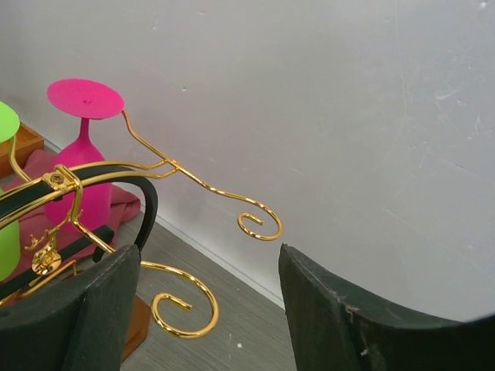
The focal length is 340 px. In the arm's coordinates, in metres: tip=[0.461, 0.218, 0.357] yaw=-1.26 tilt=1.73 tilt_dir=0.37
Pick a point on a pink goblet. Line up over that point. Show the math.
Pink goblet: pixel (89, 100)
Going straight down, the gripper lands: below the picture
Gap right in the picture ≈ -0.108 m
Gap up in the picture ≈ 0.239 m
Picture right, in the arm's axes = (cos(yaw), sin(yaw)) = (cos(-1.26), sin(-1.26)) = (0.306, -0.952)
Picture up, in the arm's axes = (-sin(yaw), cos(yaw)) = (0.952, 0.306)
Move = gap right × picture right + gap up × picture up = -0.108 × (0.306, -0.952) + 0.239 × (0.952, 0.306) = (0.194, 0.176) m
New position = tip + move = (0.461, 0.218) + (0.194, 0.176) = (0.655, 0.394) m
Length of the move = √(0.194² + 0.176²) = 0.262 m
Lined up before the move (within 0.02 m)? 0.262 ≥ 0.02, so no
